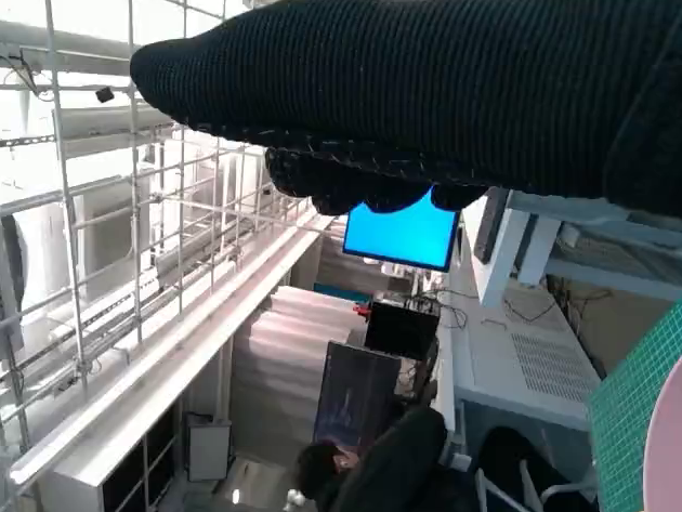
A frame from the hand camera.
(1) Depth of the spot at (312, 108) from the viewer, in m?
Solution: 0.065 m
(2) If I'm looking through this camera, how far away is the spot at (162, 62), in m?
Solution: 0.074 m
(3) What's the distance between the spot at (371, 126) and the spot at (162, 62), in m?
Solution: 0.039 m
